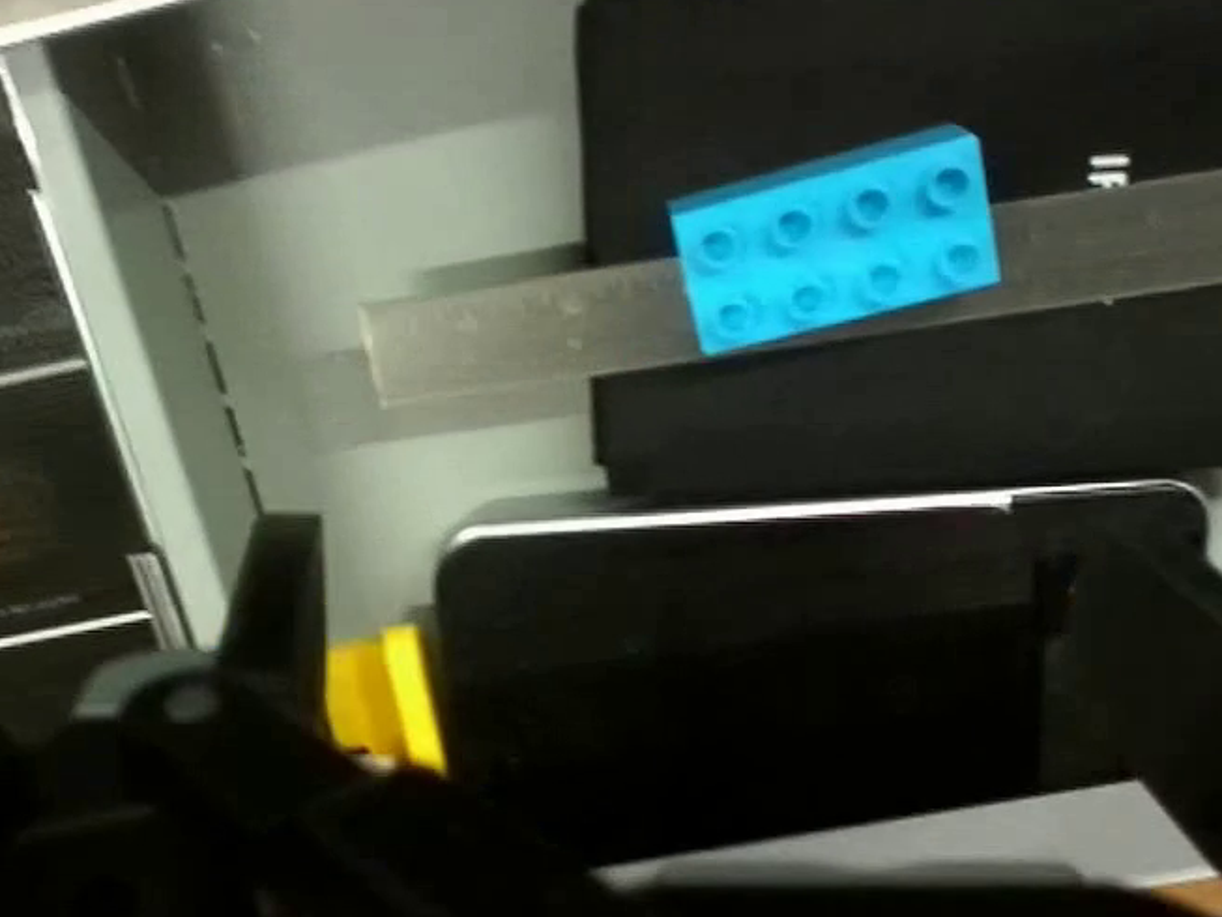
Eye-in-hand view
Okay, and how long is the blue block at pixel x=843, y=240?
The longest measurement of the blue block at pixel x=843, y=240 is around 0.065 m.
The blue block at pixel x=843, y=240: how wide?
A gripper closing on the blue block at pixel x=843, y=240 needs an opening of about 0.035 m.
